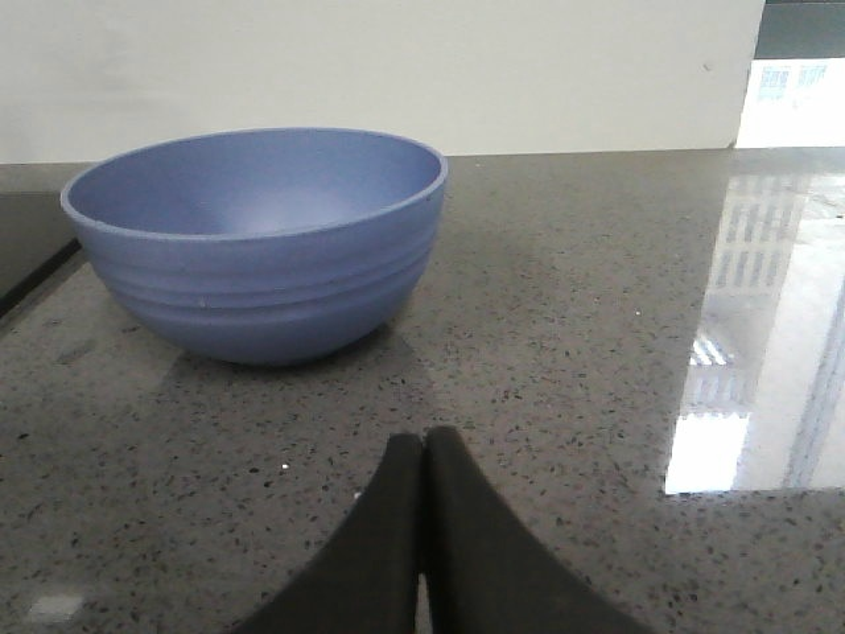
Query: How wide should I open the fingers to get around the light-blue bowl @ x=254, y=245, in inches?
Result: Around 4.8 in
Query: Say the depth of the light-blue bowl @ x=254, y=245. In inches, please.
Result: Around 7.9 in
